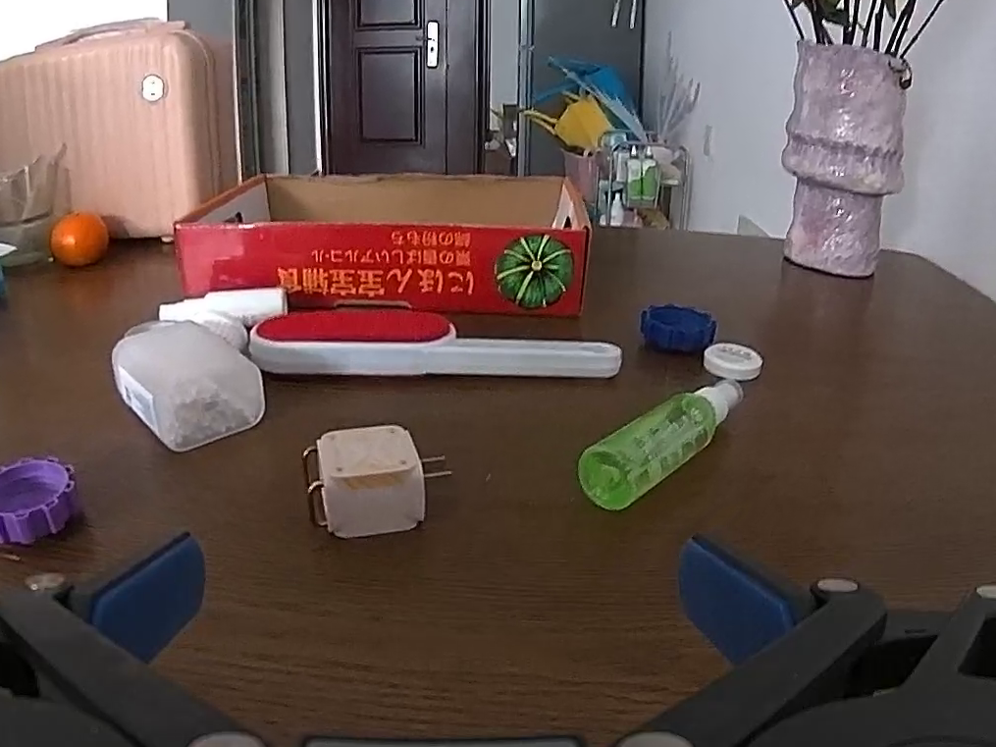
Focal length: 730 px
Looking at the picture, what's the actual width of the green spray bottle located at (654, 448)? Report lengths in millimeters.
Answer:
32 millimeters
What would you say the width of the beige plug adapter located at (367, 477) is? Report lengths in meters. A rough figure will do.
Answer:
0.05 meters
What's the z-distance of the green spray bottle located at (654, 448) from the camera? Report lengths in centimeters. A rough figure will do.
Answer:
33 centimeters
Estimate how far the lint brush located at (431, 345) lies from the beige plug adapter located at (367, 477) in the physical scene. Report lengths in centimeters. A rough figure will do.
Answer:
16 centimeters
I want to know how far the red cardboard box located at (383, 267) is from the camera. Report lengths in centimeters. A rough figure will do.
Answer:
55 centimeters
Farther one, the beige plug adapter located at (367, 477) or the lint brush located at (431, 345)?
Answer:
The lint brush
